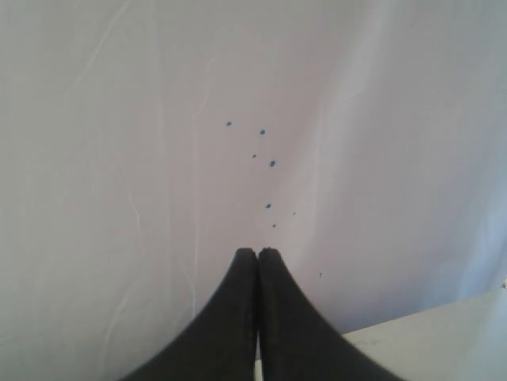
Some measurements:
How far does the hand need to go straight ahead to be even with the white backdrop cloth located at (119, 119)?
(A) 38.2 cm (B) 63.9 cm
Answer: A
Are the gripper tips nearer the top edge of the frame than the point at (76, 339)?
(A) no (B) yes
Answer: B
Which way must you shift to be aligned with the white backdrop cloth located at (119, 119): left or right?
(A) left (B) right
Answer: A
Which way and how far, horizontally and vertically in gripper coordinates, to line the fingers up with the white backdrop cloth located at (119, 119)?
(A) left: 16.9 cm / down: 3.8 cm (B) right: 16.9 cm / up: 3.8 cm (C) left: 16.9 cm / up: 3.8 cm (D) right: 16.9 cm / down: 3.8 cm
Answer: A
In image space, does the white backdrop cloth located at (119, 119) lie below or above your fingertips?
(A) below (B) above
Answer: B
